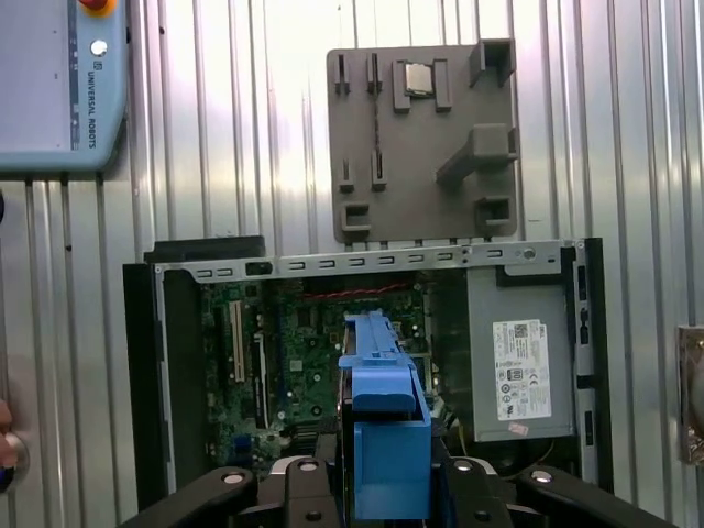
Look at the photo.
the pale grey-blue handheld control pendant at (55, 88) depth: 46.0 centimeters
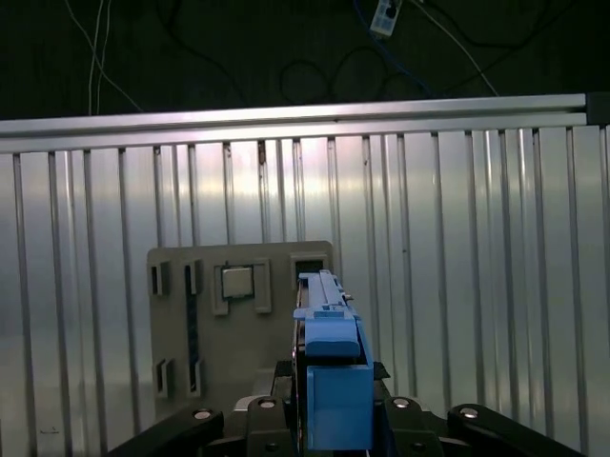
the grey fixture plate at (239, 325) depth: 42.4 centimeters
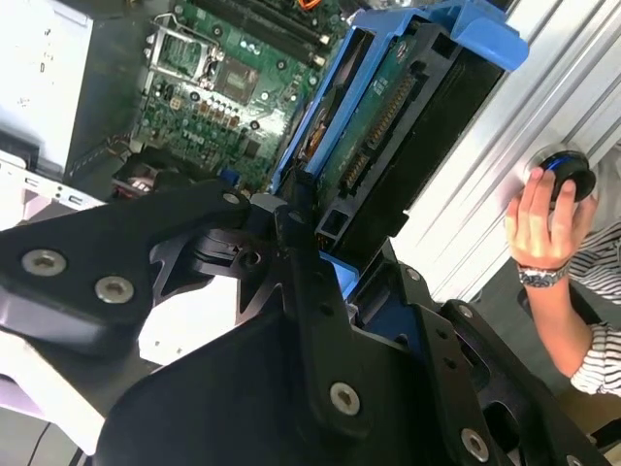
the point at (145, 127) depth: 45.9 centimeters
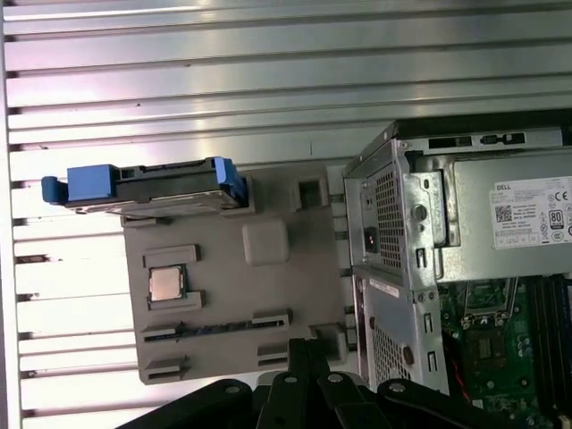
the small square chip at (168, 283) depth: 35.7 centimeters
